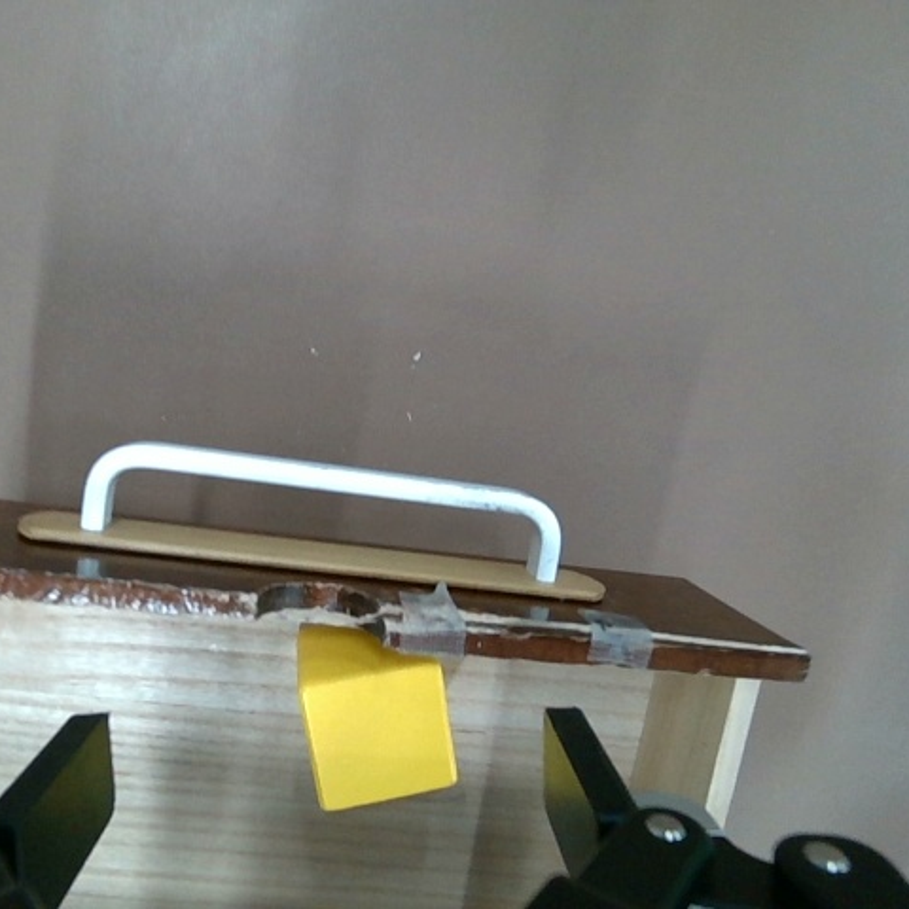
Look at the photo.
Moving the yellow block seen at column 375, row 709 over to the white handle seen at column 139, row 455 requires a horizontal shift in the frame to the left.
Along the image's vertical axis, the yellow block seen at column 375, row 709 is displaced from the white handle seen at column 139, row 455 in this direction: down.
